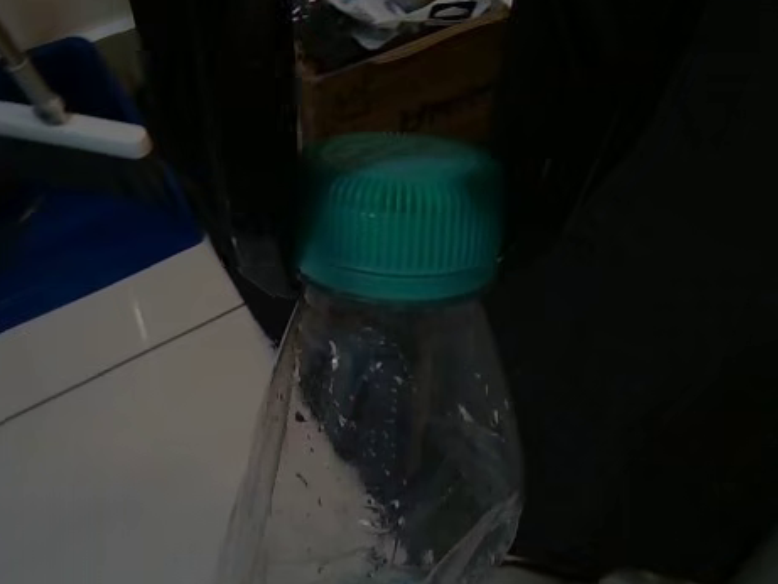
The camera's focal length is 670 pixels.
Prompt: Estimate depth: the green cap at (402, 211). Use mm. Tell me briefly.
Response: The green cap at (402, 211) appears at a camera distance of 76 millimeters.

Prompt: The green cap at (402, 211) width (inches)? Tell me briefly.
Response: The breadth of the green cap at (402, 211) is about 1.0 inches.

